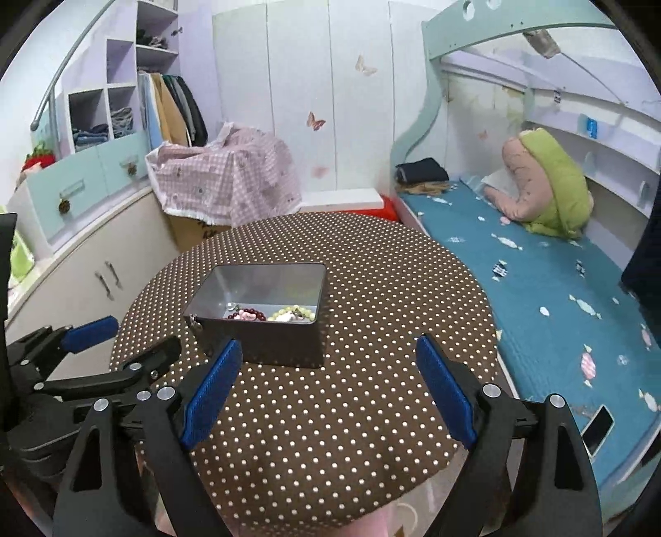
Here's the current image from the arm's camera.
### Point (225,101) or point (184,388), farther from camera?
Point (225,101)

### I'd like the distance from the camera to point (277,103). Measure in cm. Round it. Spell it out.
One hundred thirty-eight centimetres

### So which is further, point (409,275) or point (265,133)?
Point (265,133)

### Guess how far point (339,188) is from the lens. Measure in cm. Round it. Spell it out.
One hundred seventy-five centimetres

### Using depth, how far is point (339,188) from point (265,133) in cm? Round it. Spell it out.
Sixty-seven centimetres

### I'm wondering how far point (409,275) is from point (277,103). Measure in cm. Round it. Spell it out.
One hundred fifty-seven centimetres

### What distance is point (414,102) from the camera at in cm? Round it. Spell it out.
One hundred thirty-five centimetres

### What is the true 3D distance from point (414,102) to point (184,388) in cm? Round it. Spell it out.
One hundred eighty-seven centimetres

